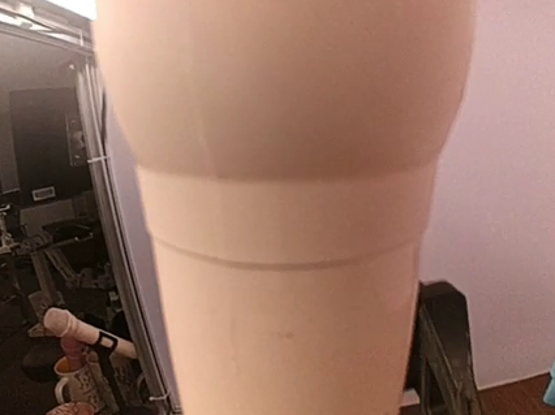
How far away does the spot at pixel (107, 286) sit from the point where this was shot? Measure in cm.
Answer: 124.3 centimetres
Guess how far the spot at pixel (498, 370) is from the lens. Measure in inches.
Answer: 28.9 inches
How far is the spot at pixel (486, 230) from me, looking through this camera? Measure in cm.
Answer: 72.4 centimetres
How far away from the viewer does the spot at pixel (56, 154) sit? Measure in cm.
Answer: 81.6 centimetres
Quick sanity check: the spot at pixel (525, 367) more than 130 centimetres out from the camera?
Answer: no
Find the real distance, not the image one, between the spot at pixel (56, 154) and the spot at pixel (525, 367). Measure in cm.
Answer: 102.0 centimetres
